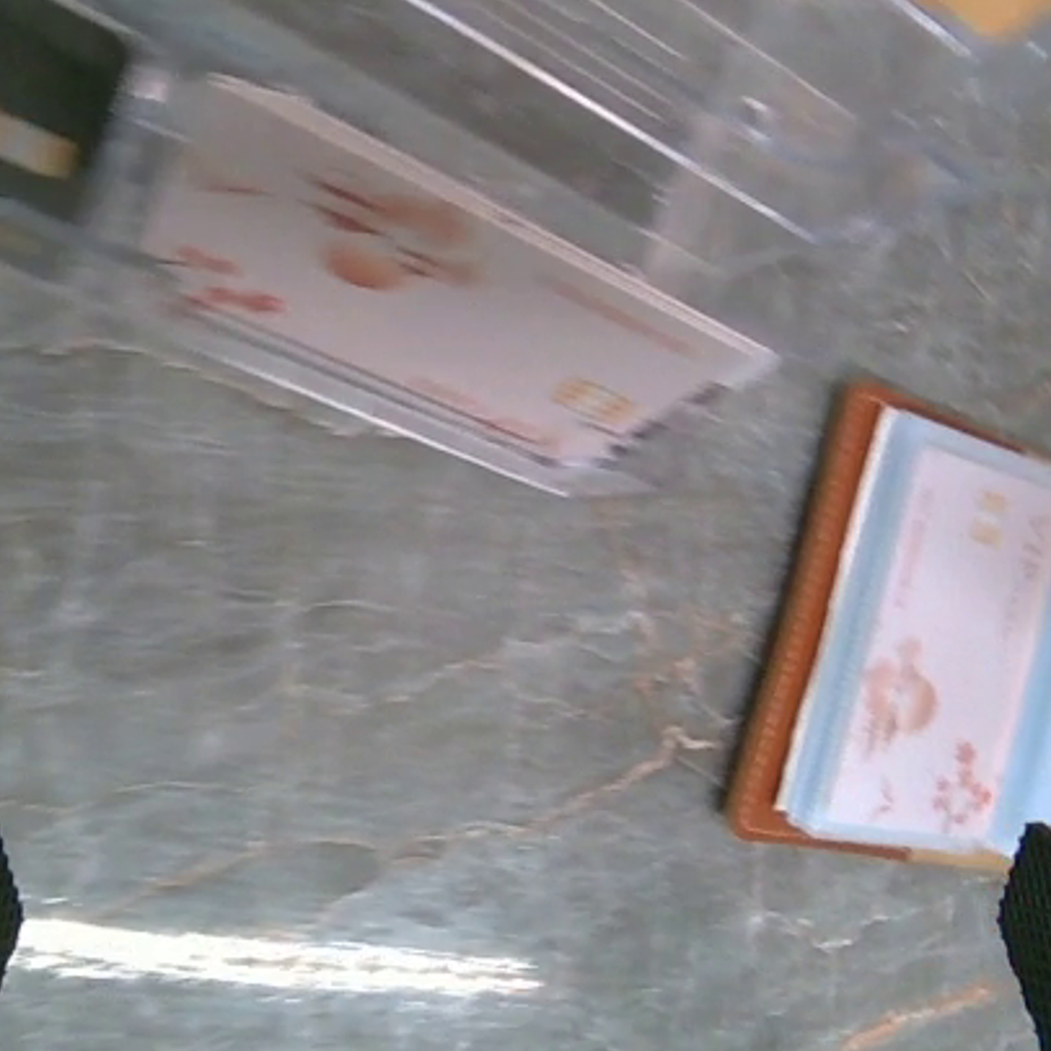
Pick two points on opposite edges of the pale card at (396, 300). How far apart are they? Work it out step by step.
Actual size ≈ 8.8 cm
Opposite edges: (159, 175), (644, 432)
Apparent size = √((644 − 159)² + (432 − 175)²) = 549 px
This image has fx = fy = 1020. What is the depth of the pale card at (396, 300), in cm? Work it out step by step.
Distance = focal length × actual size ÷ apparent size = 1020 × 8.8 ÷ 549 = 16.3 cm
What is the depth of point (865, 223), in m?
0.224
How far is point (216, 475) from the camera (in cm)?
17.4
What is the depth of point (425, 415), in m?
0.186
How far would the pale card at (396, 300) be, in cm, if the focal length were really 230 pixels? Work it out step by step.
Distance = focal length × actual size ÷ apparent size = 230 × 8.8 ÷ 549 = 3.7 cm
